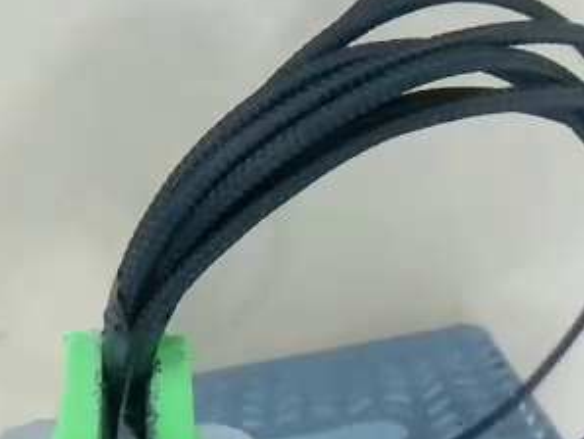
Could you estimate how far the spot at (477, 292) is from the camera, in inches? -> 14.1 inches
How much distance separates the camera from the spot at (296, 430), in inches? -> 11.9 inches
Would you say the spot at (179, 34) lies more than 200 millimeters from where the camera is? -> yes
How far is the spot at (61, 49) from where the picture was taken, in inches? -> 12.4 inches
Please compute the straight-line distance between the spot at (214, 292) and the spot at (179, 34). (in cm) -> 12.9 centimeters
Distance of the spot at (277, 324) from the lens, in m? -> 0.361 meters
